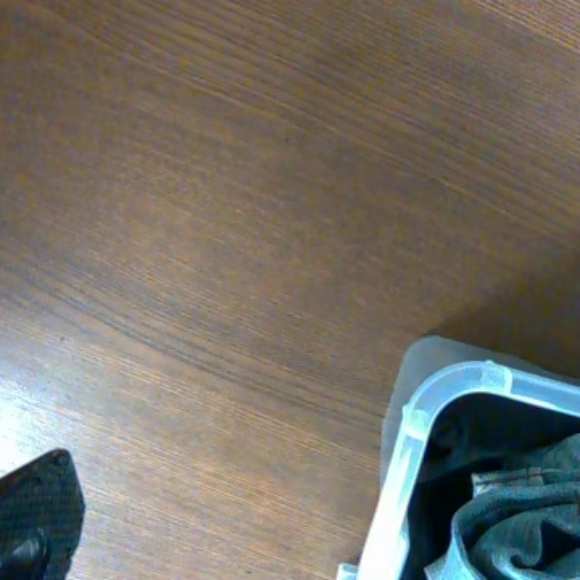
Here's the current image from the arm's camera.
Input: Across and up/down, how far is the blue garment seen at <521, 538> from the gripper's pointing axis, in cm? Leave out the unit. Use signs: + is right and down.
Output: (+7.4, +10.9)
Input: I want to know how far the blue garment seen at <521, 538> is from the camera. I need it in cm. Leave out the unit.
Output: 20.9
